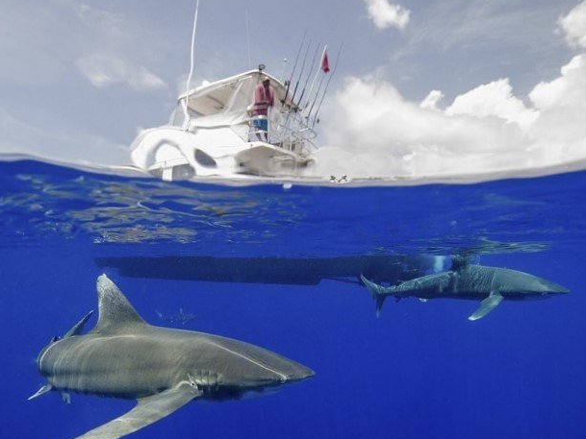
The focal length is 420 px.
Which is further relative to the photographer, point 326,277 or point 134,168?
point 326,277

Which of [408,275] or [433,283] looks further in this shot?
[408,275]

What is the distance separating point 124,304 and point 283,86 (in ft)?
22.8

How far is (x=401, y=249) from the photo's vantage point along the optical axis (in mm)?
21297

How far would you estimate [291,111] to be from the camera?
38.5 ft

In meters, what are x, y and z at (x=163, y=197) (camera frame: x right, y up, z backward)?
(-4.06, 0.69, -13.34)

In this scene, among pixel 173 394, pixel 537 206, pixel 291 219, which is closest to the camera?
pixel 173 394

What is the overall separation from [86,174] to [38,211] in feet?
19.3

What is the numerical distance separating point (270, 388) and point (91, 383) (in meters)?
3.29

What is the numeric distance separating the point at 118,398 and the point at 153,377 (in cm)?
95

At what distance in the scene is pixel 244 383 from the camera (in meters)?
5.56

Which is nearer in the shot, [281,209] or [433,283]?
[433,283]

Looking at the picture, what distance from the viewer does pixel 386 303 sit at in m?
62.0

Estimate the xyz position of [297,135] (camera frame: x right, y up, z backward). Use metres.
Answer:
(0.13, 2.27, -11.47)

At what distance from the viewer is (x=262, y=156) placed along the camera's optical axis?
1085 centimetres

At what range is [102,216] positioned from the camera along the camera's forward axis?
16184 millimetres

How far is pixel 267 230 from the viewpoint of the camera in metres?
18.4

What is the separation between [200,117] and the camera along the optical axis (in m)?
11.6

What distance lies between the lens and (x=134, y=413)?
4752mm

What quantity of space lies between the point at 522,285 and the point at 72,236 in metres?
19.9

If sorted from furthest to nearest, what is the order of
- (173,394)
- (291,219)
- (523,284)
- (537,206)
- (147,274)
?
1. (147,274)
2. (291,219)
3. (537,206)
4. (523,284)
5. (173,394)

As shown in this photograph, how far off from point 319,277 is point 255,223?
3510 millimetres

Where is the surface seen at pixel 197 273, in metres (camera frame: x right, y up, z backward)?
(-4.49, -2.54, -20.02)
